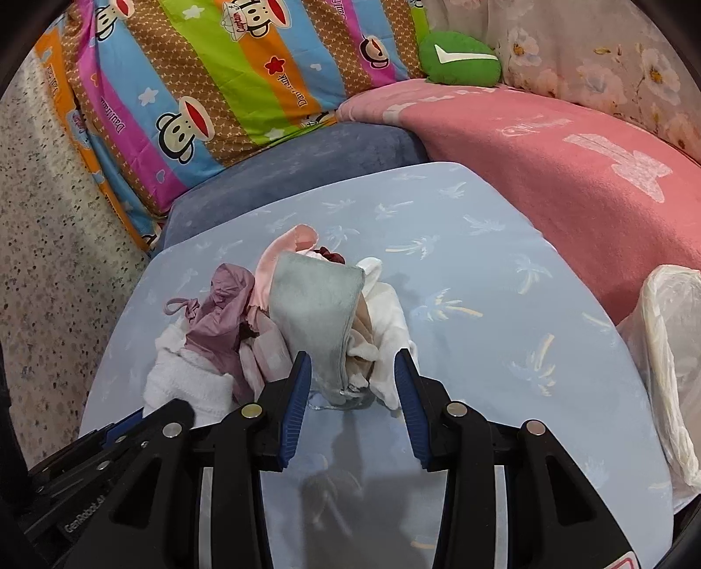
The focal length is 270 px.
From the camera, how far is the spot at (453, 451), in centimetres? Roughly 6.4 centimetres.
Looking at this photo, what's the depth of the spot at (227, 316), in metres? Roughly 0.176 metres.
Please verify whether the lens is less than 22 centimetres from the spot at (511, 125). Nope.
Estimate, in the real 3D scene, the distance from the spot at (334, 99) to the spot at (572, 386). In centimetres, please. Roughly 105.9 centimetres.
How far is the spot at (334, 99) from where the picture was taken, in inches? Roughly 32.0 inches.
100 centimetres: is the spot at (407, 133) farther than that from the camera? Nope.
